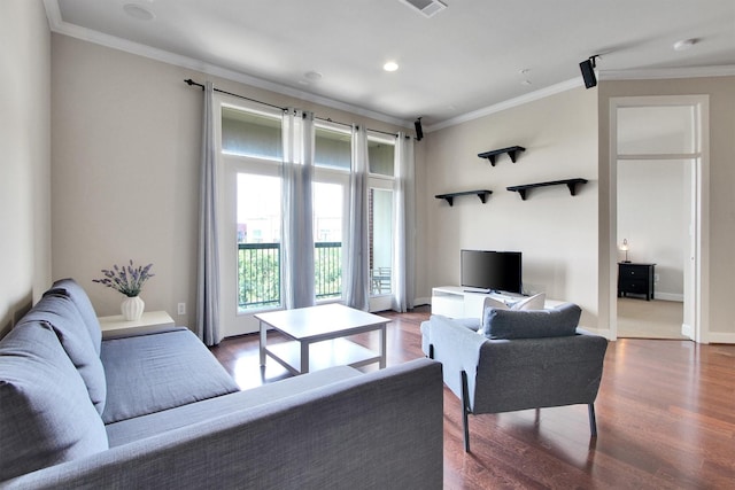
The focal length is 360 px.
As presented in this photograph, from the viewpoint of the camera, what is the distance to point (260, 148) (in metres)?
4.21

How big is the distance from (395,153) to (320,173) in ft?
4.53

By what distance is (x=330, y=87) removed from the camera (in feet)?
14.0

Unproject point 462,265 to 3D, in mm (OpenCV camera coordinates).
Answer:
(1309, 286, 4984)

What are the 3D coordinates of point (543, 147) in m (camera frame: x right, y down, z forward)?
(2.15, -1.19, 4.40)

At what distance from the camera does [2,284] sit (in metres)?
1.62

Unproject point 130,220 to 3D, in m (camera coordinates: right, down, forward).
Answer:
(-2.19, -0.22, 3.33)

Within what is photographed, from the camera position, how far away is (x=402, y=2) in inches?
105

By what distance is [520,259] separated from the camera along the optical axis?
14.2 ft

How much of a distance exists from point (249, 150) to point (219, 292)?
1.63 meters

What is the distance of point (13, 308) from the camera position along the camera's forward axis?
1.80m

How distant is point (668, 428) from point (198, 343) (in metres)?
2.95

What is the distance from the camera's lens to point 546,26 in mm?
3000

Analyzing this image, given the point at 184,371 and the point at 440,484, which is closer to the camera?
the point at 440,484

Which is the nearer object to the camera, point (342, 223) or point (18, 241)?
point (18, 241)

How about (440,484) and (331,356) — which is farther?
(331,356)

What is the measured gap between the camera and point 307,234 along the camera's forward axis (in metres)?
4.32

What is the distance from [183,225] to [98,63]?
156 cm

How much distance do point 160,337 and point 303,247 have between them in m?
2.03

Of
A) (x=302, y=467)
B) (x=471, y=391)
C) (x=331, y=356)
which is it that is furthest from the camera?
(x=331, y=356)

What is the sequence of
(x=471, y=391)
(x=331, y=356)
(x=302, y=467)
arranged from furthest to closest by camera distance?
(x=331, y=356)
(x=471, y=391)
(x=302, y=467)

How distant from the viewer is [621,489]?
64.0 inches

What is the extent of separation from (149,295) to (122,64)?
2134 millimetres
